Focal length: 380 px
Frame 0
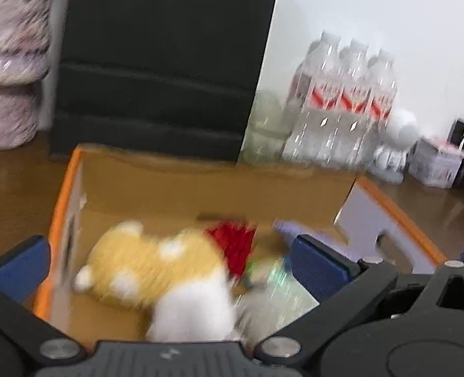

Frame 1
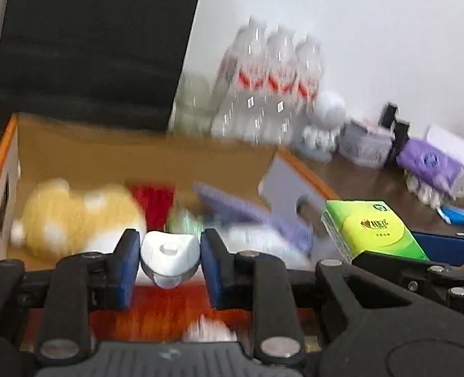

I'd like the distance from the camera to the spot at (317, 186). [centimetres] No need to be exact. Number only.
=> 42
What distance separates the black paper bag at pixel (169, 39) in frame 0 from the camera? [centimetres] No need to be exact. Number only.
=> 43
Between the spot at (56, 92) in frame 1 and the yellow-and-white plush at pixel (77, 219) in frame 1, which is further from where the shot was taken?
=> spot at (56, 92) in frame 1
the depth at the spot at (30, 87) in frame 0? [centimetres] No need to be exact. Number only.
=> 43
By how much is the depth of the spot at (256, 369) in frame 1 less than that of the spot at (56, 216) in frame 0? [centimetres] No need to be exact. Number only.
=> 18
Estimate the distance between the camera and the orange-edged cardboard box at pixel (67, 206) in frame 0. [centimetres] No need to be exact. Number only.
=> 26
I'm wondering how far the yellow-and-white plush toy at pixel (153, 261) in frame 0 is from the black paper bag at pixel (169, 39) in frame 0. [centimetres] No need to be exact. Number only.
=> 29
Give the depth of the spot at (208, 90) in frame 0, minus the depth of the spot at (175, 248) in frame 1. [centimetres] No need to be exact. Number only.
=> 34
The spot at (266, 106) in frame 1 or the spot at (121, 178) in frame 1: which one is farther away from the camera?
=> spot at (266, 106) in frame 1
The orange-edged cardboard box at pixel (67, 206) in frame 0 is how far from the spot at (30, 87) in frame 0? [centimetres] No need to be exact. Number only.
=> 27
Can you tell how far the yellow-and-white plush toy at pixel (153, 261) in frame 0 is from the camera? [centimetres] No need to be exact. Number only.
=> 26
